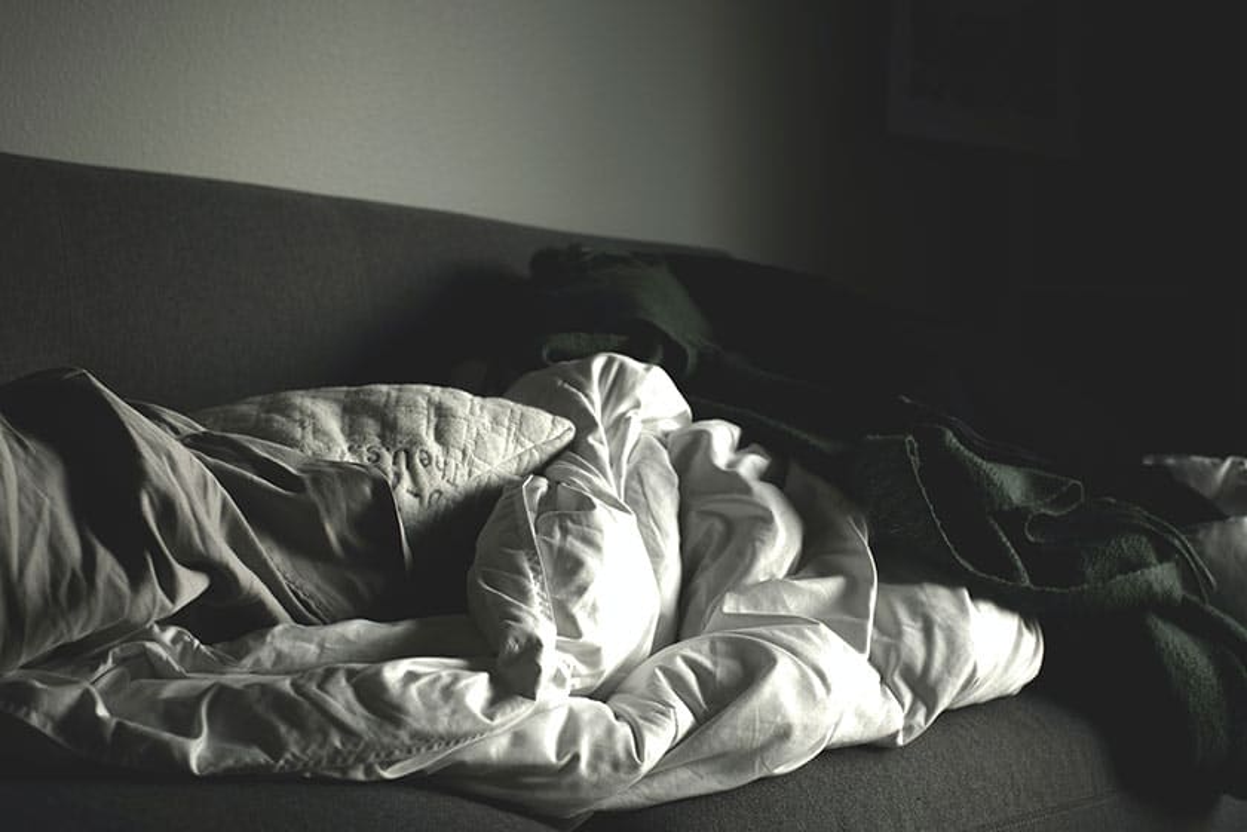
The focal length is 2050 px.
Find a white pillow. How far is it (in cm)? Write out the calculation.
Pixel: (408, 442)
Endpoints: (192, 415), (548, 459)
Apparent size = √((548 - 192)² + (459 - 415)²) = 359 px
Physical size ≈ 40.0 cm
Distance from the camera = focal length · physical size / apparent size = 2050 · 40.0 / 359 = 228.4 cm
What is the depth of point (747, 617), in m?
2.24
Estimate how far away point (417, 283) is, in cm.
288.7
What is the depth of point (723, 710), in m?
2.07
